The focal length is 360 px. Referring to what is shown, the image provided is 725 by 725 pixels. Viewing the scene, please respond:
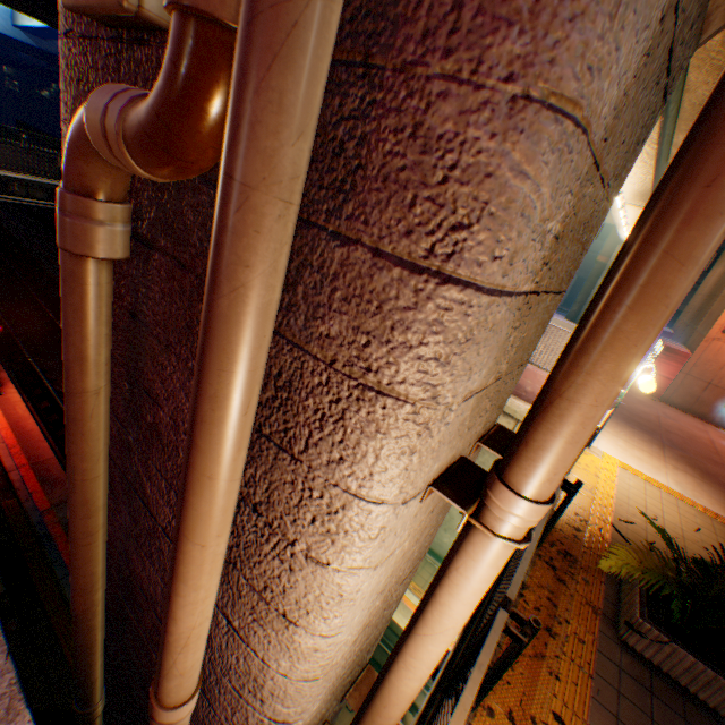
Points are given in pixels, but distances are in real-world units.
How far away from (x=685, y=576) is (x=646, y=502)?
11.8 feet

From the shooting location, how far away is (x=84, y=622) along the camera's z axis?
2.50 meters

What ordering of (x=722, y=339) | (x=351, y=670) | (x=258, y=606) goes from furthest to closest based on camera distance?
1. (x=722, y=339)
2. (x=351, y=670)
3. (x=258, y=606)

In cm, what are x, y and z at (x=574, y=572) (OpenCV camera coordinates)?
(283, 280, 483)

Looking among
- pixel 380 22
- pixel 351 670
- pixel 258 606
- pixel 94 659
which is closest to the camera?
pixel 380 22

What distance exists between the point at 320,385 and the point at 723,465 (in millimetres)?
13766

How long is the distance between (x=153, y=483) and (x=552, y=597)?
4.66m

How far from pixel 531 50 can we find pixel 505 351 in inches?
35.3

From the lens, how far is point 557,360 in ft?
3.98

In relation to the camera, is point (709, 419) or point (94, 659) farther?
point (709, 419)

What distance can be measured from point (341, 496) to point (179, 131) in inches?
47.5

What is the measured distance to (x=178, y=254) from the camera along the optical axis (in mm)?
1604

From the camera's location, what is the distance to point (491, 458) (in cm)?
1035

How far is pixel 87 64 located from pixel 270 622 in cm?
288

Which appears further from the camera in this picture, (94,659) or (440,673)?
(440,673)

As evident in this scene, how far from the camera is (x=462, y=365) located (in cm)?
108

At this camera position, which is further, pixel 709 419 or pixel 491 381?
pixel 709 419

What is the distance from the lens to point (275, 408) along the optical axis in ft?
4.46

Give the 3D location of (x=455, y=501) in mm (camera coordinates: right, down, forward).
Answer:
(360, 534, 1395)

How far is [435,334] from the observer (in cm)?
102

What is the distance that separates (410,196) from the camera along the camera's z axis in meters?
0.93

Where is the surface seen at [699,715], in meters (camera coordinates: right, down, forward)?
(3.37, 3.53, 3.62)

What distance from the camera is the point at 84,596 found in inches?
94.0
